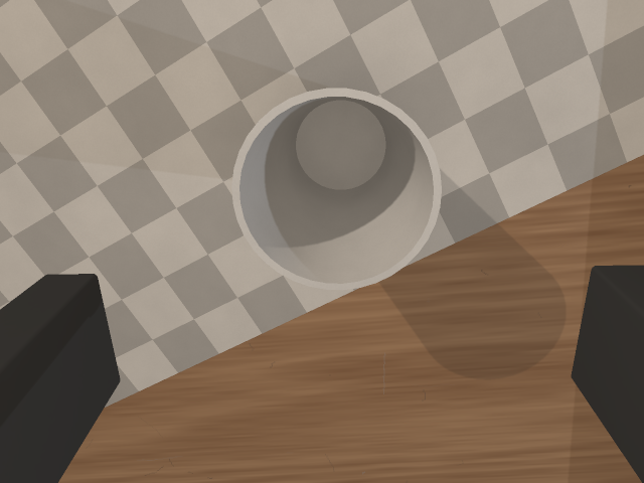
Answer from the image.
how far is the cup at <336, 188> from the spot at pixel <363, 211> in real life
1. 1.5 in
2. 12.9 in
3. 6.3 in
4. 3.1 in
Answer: 1.
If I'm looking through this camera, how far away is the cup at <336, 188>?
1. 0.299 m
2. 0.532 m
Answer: 1.
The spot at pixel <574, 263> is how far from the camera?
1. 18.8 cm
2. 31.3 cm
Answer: 2.
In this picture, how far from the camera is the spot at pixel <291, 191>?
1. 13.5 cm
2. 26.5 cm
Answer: 2.
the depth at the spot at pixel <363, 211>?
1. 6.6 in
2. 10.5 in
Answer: 2.
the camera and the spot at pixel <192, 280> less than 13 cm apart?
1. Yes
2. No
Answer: 2.
